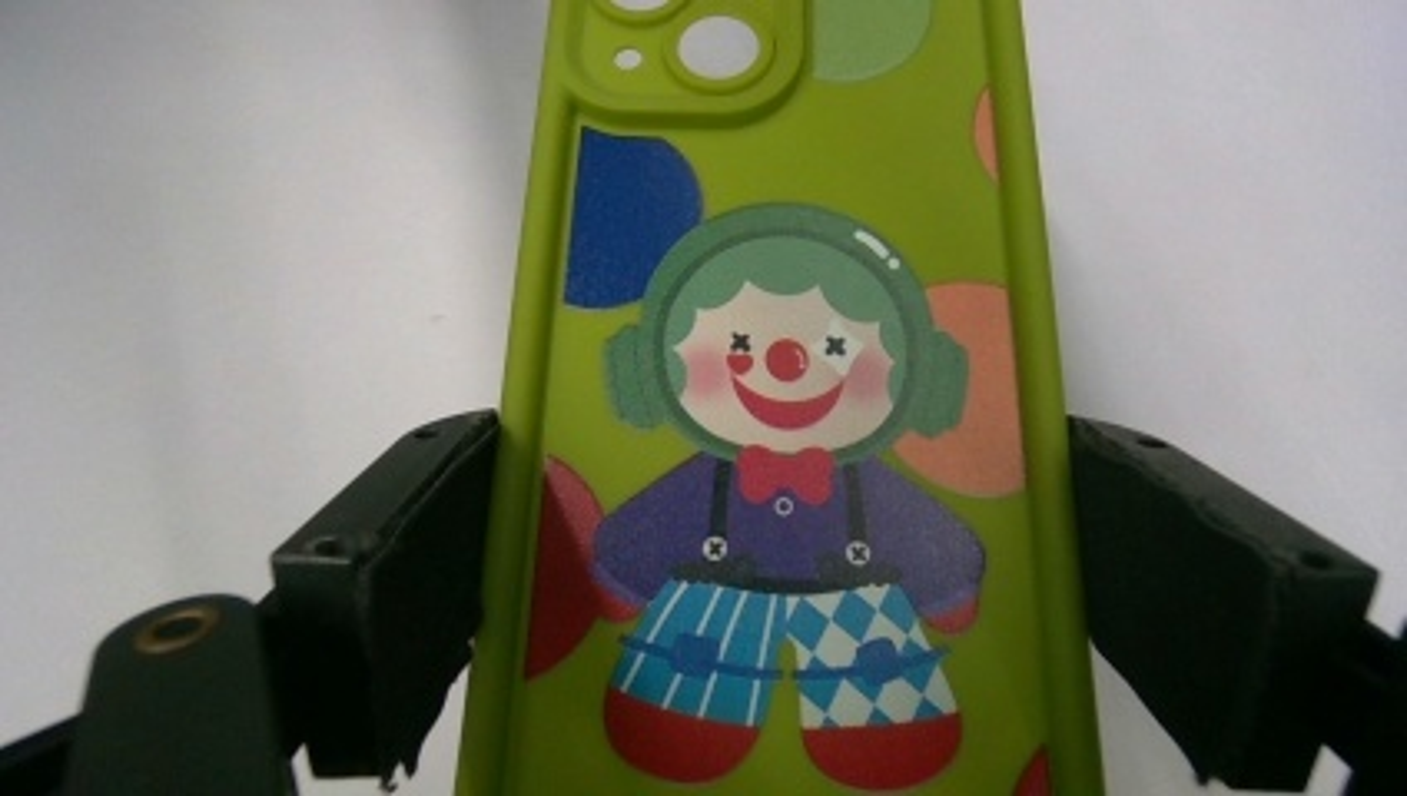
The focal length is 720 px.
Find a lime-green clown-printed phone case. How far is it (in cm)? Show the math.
Location: (784, 588)
Edges: (506, 397), (1060, 397)
Span in the image = 1060 - 506 = 554 px
True span ≈ 6.8 cm
Distance = focal length · true span / span in the image = 720 · 6.8 / 554 = 8.8 cm
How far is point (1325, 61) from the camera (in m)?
0.20
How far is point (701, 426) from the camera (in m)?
0.09
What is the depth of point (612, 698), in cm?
8.3
